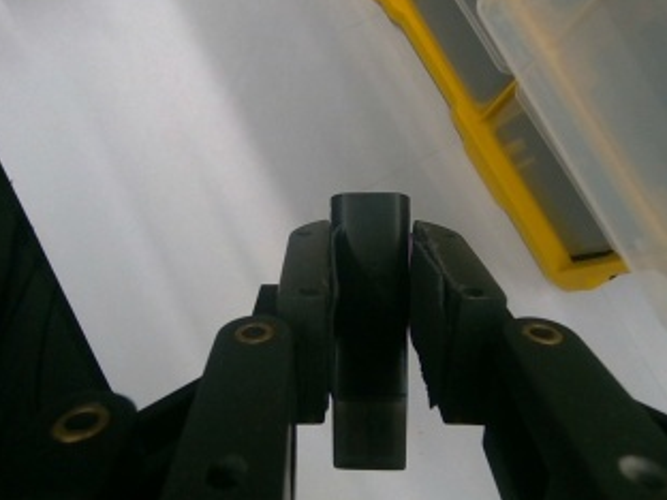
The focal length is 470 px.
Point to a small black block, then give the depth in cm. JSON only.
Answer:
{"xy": [368, 323], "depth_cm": 9.2}

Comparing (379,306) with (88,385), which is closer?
(379,306)

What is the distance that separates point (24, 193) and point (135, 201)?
7.9 centimetres

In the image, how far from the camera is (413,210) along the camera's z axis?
349 millimetres

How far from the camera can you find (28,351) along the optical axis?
0.391 meters

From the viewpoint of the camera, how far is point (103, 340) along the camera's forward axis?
0.324 meters

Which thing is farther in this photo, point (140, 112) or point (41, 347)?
point (41, 347)

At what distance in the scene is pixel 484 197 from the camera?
0.353m

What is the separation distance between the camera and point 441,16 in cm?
31.8

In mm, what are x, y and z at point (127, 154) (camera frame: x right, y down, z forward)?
(-152, -70, 341)

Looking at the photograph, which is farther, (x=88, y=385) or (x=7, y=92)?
(x=88, y=385)

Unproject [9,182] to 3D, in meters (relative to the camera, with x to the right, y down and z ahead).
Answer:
(-0.236, -0.049, 0.337)

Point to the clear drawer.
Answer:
(650, 133)

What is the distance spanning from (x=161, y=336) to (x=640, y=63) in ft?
1.040

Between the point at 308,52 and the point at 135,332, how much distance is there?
0.806ft

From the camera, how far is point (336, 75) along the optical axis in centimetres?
36.0

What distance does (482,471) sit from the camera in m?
0.326

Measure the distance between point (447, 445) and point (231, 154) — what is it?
262mm

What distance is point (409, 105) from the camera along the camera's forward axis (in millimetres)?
360
